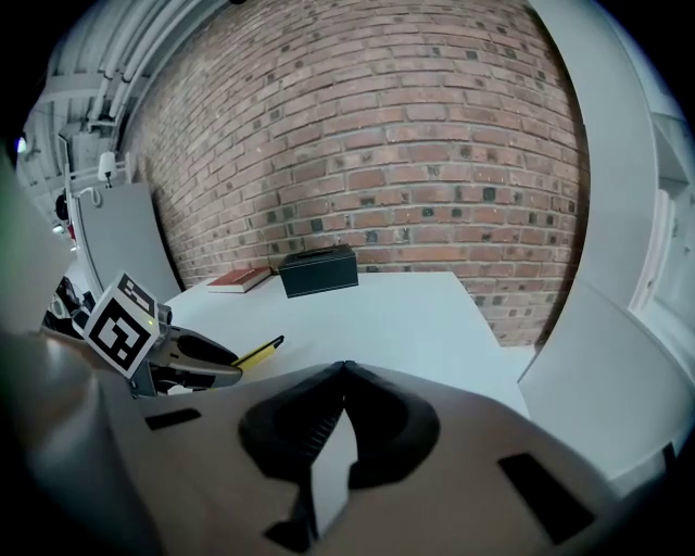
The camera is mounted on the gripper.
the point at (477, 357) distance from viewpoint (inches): 7.3
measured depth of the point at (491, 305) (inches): 18.5
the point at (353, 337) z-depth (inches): 10.8
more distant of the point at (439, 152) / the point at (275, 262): point at (275, 262)
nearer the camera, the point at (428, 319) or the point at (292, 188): point at (428, 319)
